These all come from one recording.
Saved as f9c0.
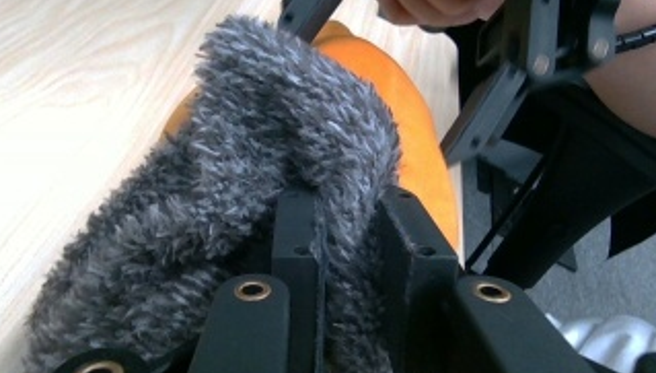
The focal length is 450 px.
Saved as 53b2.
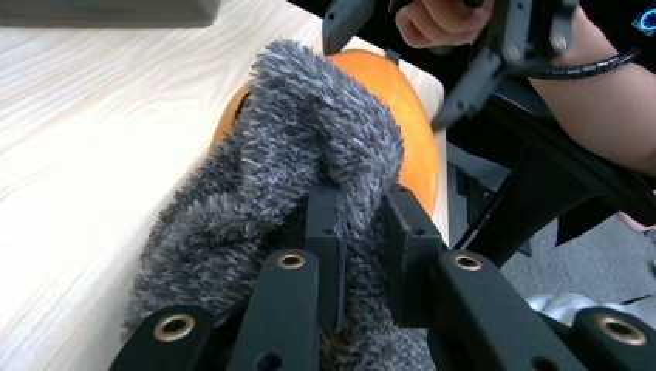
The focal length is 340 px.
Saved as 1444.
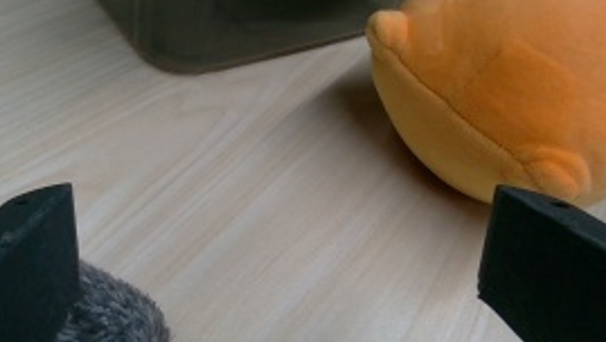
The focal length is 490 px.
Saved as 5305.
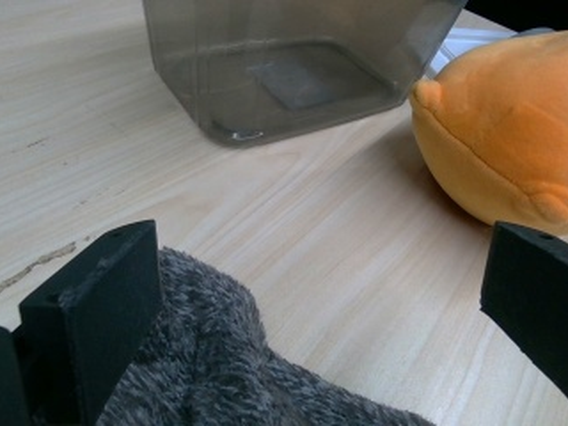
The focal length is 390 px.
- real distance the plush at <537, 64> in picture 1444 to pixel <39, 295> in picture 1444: 18.6 cm
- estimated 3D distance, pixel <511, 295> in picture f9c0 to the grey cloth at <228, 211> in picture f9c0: 5.1 cm
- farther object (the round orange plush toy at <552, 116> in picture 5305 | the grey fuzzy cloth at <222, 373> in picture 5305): the round orange plush toy
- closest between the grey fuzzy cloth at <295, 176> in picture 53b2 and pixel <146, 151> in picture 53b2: the grey fuzzy cloth at <295, 176> in picture 53b2
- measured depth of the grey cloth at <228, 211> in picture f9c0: 8.5 cm
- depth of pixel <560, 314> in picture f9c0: 126.8 cm
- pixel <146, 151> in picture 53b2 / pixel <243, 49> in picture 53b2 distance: 17.5 cm
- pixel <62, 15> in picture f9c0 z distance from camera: 27.5 cm
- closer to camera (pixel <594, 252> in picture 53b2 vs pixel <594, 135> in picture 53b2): pixel <594, 135> in picture 53b2
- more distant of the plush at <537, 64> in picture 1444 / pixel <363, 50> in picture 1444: pixel <363, 50> in picture 1444
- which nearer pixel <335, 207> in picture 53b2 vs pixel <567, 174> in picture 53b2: pixel <335, 207> in picture 53b2
